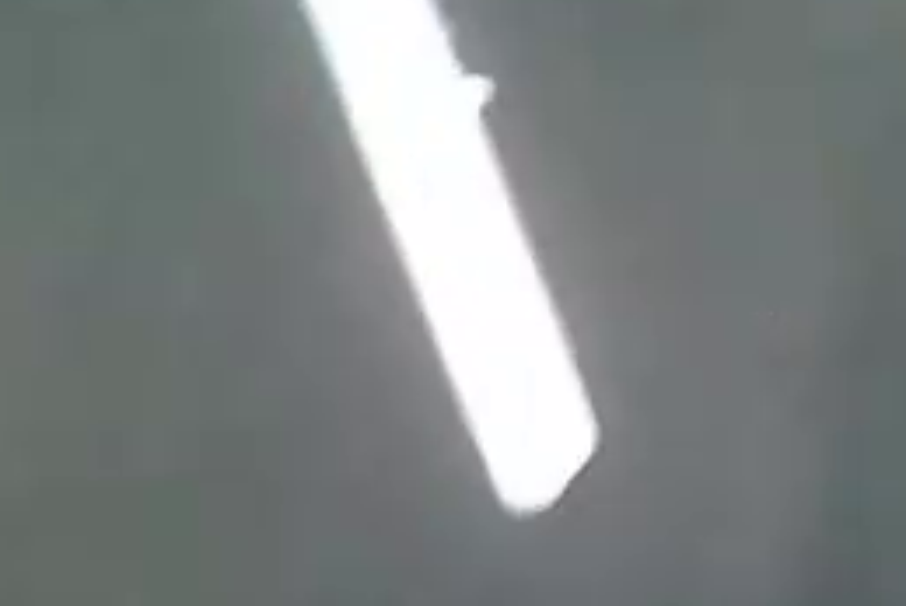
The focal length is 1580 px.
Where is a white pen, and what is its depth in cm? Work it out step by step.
Location: (414, 117)
Edge pixels: (350, 136), (488, 84)
Span in pixels = √((488 - 350)² + (136 - 84)²) = 147 px
Real span ≈ 2.5 cm
Depth = focal length × real span / span in pixels = 1580 × 2.5 / 147 = 26.9 cm
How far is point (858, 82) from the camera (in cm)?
28.3
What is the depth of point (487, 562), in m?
0.25
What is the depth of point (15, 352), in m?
0.24
